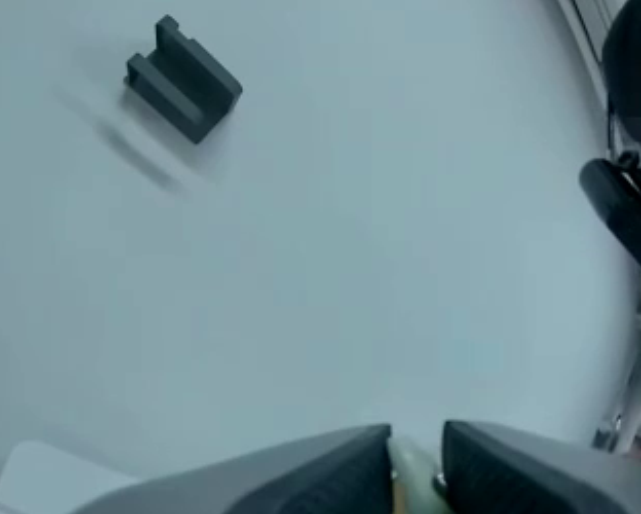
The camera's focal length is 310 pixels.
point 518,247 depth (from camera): 953 millimetres
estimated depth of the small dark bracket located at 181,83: 478 millimetres
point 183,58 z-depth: 443 millimetres
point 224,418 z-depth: 587 millimetres
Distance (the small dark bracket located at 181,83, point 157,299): 352 millimetres
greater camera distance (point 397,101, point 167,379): point 397,101
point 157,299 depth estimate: 532 millimetres
